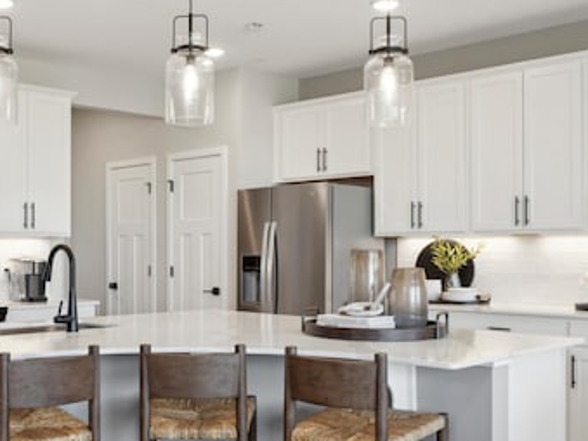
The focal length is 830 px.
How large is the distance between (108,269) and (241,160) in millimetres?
1937

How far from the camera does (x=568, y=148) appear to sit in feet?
17.1

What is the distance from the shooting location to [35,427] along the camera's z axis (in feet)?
8.89

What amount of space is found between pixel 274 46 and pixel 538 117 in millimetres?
1796

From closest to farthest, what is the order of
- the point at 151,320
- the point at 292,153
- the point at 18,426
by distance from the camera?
the point at 18,426
the point at 151,320
the point at 292,153

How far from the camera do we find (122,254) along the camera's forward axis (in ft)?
24.4

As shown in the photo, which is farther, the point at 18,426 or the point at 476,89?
the point at 476,89

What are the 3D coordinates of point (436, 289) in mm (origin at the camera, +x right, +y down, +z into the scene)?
(900, 442, 5442)

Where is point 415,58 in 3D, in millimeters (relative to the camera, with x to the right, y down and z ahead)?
(870, -1177, 6240)

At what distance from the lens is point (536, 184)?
5349mm

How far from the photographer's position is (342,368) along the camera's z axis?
8.47ft

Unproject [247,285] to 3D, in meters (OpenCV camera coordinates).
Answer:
(-0.35, 0.49, 6.21)

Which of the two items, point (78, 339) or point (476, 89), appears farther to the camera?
point (476, 89)

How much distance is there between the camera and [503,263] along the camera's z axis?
19.1ft

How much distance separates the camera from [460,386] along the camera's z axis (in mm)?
2995

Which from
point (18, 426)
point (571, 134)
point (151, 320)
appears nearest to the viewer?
point (18, 426)

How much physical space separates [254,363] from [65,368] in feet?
2.93

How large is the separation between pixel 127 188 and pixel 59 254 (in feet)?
4.01

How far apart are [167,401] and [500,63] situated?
368cm

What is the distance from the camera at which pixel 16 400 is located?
2.47 metres

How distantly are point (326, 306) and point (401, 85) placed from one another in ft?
8.72

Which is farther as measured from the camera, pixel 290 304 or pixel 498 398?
pixel 290 304

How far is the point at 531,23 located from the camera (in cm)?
548
